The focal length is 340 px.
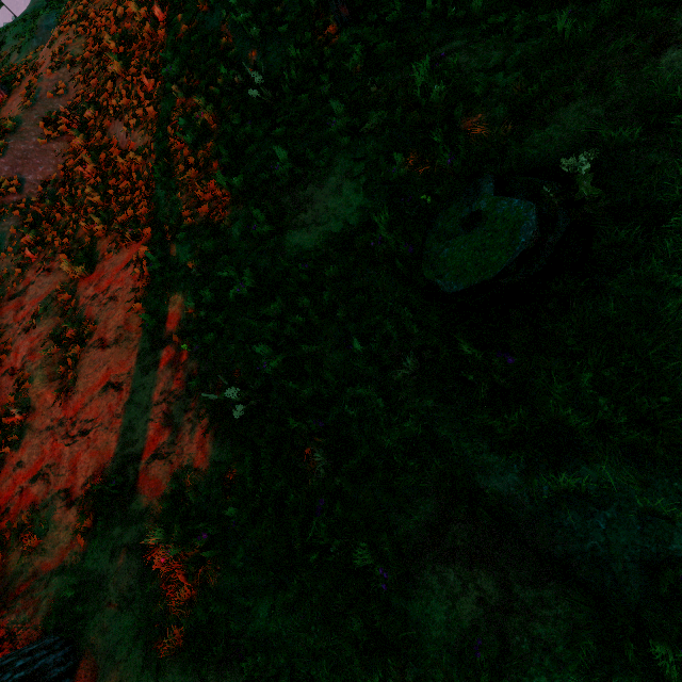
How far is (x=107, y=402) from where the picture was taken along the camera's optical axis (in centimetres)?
656

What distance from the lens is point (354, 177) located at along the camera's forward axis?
16.4 feet

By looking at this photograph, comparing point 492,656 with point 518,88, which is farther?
point 518,88

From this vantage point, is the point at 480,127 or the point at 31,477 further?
the point at 31,477

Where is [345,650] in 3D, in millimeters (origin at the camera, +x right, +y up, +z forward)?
(48, -3112, 3428)

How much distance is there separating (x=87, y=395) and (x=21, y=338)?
359cm

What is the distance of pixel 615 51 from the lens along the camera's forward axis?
11.3ft

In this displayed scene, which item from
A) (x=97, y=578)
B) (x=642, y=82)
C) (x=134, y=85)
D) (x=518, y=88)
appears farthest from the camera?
(x=134, y=85)

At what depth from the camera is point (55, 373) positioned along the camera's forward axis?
24.9 ft

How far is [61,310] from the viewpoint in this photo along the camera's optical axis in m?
8.50

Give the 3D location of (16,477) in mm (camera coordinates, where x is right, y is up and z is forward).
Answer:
(-6471, -2731, 6801)

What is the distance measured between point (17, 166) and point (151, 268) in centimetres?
873

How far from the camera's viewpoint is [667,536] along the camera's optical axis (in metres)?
2.54

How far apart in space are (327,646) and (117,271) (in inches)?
333

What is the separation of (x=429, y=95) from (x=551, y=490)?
482cm

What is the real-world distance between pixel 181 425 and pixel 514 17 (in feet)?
26.2

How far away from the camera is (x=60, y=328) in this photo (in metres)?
8.09

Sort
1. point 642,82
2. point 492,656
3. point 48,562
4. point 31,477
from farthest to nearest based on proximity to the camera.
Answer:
point 31,477, point 48,562, point 642,82, point 492,656

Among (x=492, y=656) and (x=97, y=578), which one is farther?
(x=97, y=578)

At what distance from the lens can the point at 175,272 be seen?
6.84 m

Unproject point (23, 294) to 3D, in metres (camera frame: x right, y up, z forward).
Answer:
(-8.88, 1.30, 9.55)

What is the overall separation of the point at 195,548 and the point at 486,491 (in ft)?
12.4

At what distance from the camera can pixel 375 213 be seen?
15.2 feet
